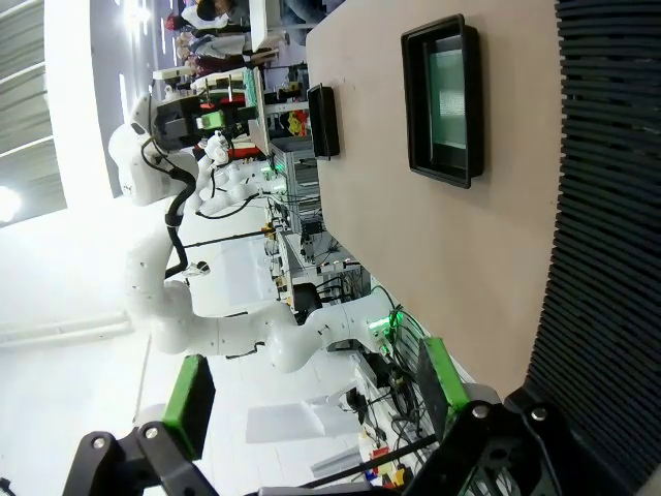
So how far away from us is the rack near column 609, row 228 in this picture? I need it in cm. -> 22.3 centimetres
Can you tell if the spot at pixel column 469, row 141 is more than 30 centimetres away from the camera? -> yes
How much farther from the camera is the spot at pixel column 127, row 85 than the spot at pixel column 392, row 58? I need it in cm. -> 356.0 centimetres
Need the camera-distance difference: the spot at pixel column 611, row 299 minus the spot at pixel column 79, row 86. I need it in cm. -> -270.7 centimetres
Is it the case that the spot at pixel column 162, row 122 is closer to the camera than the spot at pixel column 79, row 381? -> yes
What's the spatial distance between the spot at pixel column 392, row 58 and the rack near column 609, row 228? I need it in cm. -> 43.2 centimetres
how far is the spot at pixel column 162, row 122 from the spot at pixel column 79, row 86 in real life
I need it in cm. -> 361.6 centimetres
